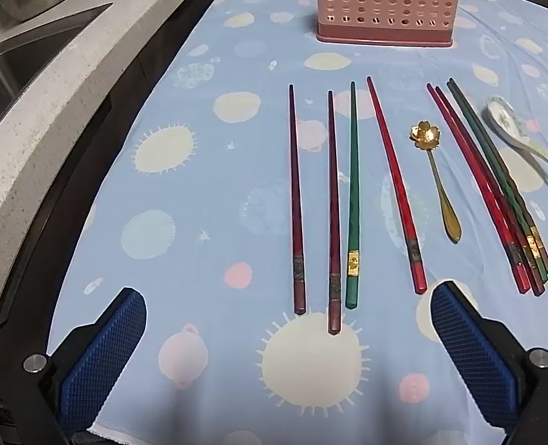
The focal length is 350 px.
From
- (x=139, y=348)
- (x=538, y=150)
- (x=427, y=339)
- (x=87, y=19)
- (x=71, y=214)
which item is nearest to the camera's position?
(x=427, y=339)

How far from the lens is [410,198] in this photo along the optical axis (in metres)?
0.258

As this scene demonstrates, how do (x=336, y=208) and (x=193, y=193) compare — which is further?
(x=193, y=193)

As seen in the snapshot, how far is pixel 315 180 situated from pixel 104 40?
334 millimetres

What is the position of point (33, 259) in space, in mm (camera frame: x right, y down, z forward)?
(-217, 39, 262)

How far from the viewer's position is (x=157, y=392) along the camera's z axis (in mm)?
201

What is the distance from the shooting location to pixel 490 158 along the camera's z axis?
10.45 inches

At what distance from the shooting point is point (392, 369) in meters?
0.192

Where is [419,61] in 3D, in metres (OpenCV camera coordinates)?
(0.174, -0.189, 0.357)

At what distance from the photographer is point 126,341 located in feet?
0.325

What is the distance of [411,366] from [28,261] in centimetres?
31.3

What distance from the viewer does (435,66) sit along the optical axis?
0.349m

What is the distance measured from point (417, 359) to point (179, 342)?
15.3cm

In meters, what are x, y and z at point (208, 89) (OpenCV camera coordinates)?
(-0.075, -0.147, 0.366)

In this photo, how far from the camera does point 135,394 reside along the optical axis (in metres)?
0.200

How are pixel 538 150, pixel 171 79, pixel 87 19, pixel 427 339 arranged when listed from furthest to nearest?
pixel 87 19 → pixel 171 79 → pixel 538 150 → pixel 427 339

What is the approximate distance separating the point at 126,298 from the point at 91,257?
0.194 metres

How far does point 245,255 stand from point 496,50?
16.78 inches

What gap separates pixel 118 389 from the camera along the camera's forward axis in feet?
0.665

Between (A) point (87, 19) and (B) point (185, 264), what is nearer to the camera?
(B) point (185, 264)

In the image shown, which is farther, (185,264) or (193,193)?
(193,193)

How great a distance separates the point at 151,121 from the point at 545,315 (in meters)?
0.404

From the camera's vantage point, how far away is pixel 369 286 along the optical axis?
0.736 feet
